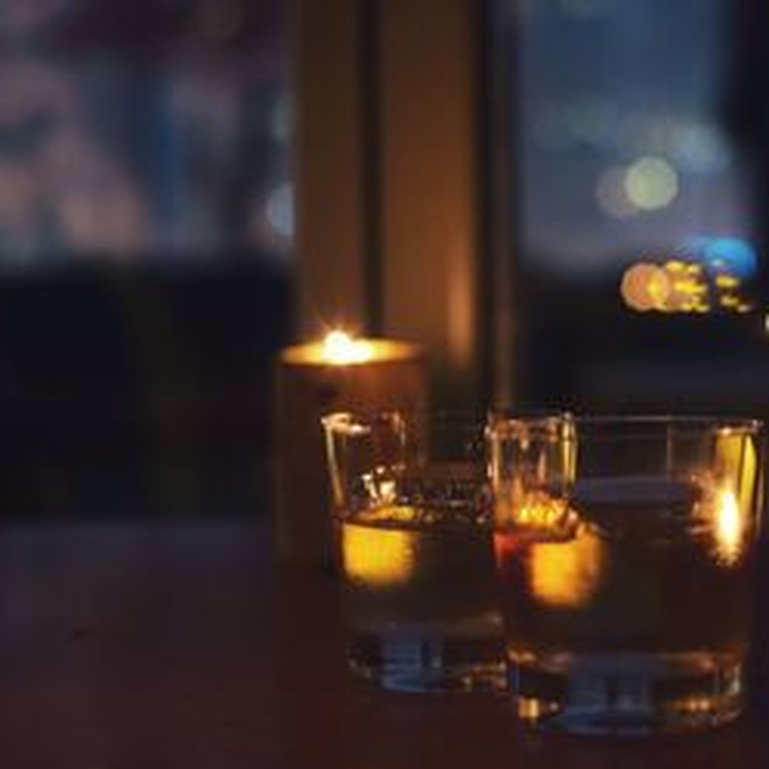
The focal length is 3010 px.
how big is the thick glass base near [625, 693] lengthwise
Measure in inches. 2.7
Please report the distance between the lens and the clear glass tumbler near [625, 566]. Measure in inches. 35.4
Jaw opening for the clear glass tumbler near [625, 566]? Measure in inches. 3.0
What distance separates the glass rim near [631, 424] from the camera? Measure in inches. 36.4
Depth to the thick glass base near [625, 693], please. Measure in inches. 35.5
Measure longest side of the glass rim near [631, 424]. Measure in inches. 3.3
